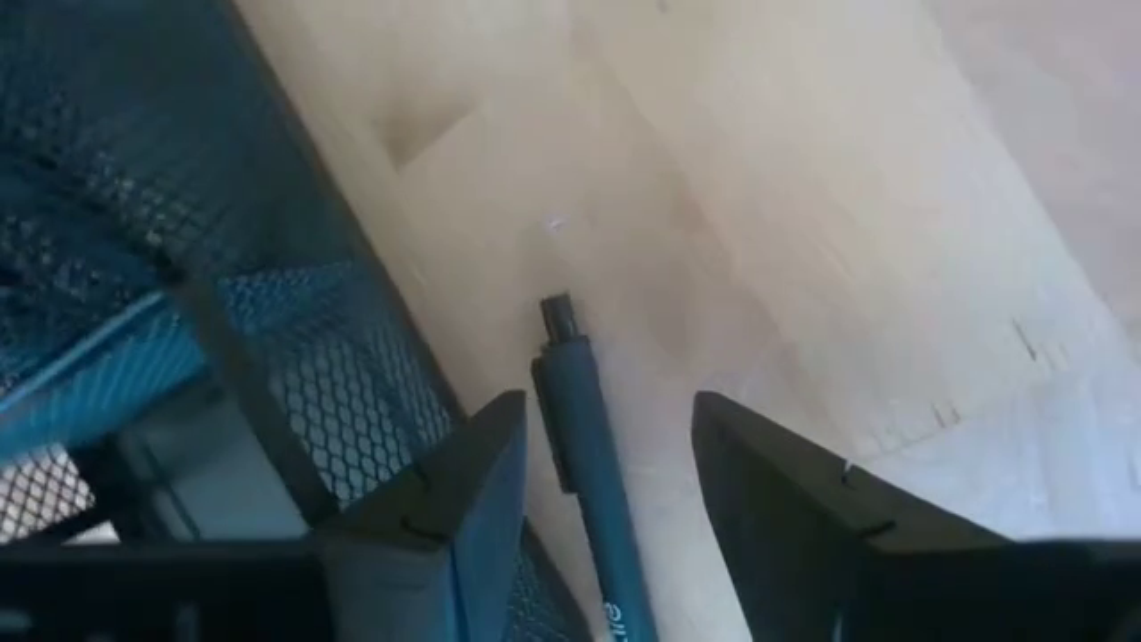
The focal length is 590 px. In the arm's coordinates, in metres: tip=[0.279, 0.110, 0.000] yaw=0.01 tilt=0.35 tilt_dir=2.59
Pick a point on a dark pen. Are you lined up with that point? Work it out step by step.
Dark pen: at (589, 468)
Spot straight below the gripper: (639, 406)
Offset right in the picture: about -0.009 m
Offset up in the picture: about -0.011 m
Picture right, in the arm's axes = (cos(yaw), sin(yaw)) = (cos(0.01), sin(0.01)) = (1.000, 0.010)
Picture up, in the arm's axes = (-sin(yaw), cos(yaw)) = (-0.010, 1.000)
Move = offset right * picture right + offset up * picture up = -0.009 * (1.000, 0.010) + (-0.011) * (-0.010, 1.000) = (-0.009, -0.011) m
Target = tip + move = (0.279, 0.110) + (-0.009, -0.011) = (0.270, 0.099) m
Length of the move = sqrt((-0.009)^2 + (-0.011)^2) = 0.014 m
Lined up (within 0.02 m)? 0.014 < 0.02, so yes
